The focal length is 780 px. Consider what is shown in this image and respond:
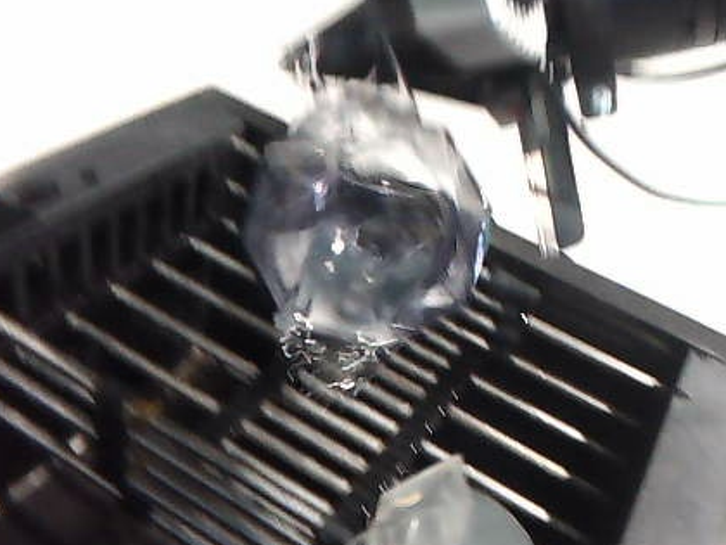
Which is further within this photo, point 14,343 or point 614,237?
point 614,237

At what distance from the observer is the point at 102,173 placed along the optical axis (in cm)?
43.0

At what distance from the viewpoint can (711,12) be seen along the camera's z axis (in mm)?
239

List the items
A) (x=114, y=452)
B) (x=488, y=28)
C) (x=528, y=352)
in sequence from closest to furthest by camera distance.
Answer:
(x=488, y=28) → (x=114, y=452) → (x=528, y=352)

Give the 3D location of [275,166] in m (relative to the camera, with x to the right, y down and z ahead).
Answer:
(-0.027, -0.033, 0.246)

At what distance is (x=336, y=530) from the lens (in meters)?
0.300

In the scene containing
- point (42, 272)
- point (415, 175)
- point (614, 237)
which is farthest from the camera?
point (614, 237)

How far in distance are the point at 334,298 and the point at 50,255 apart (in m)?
0.222

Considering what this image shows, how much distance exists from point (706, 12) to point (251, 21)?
454 mm

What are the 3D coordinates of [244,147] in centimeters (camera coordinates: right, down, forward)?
(-7.3, -7.7, 49.6)

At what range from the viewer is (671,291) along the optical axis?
1.496 feet

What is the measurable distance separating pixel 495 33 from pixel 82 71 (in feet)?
1.347

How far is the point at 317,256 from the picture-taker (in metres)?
0.243

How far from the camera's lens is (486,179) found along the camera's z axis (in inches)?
20.30

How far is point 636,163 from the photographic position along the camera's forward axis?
570 mm

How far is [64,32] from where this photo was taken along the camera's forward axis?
55.8 centimetres

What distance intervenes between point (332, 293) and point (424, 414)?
0.208m

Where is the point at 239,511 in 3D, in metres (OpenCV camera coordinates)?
(-0.049, 0.097, 0.325)

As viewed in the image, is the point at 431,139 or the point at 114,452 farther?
the point at 114,452

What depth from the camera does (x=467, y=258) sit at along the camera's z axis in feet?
0.796

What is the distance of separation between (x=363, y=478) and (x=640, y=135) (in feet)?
1.221

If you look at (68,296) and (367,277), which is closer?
(367,277)

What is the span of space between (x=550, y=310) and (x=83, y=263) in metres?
0.256
